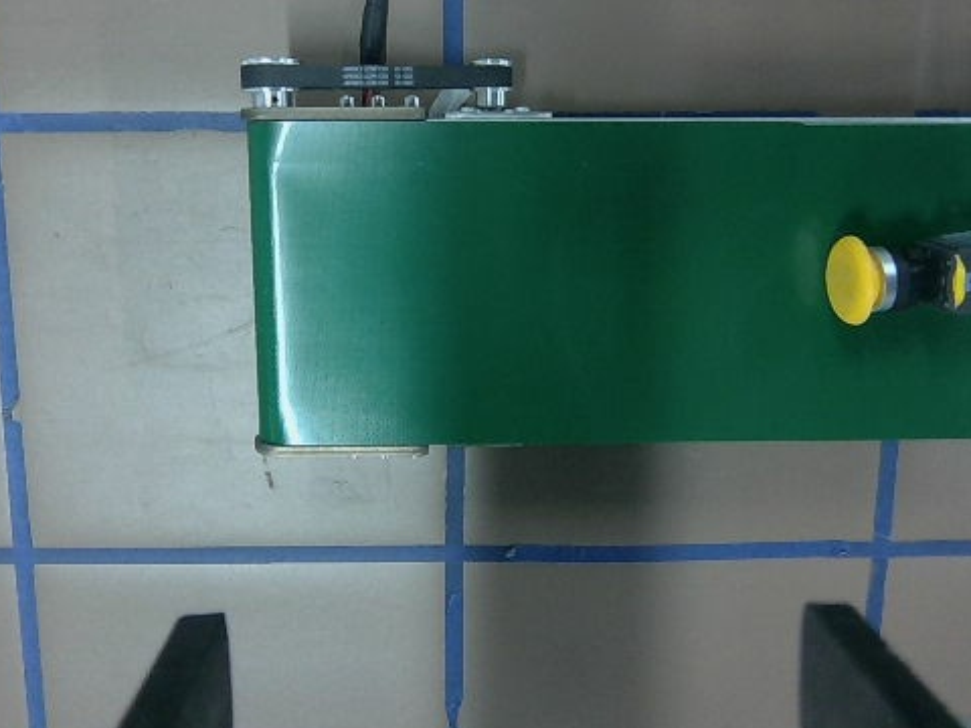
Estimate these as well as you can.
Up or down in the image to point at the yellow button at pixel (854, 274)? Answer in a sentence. Pointing the TCP at the yellow button at pixel (854, 274) means moving it in the image up.
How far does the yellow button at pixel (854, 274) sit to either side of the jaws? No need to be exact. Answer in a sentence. The TCP must translate sideways to align with the yellow button at pixel (854, 274), by 17 cm to the right.
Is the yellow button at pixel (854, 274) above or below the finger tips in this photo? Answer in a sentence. The yellow button at pixel (854, 274) appears above the finger tips in the photo.
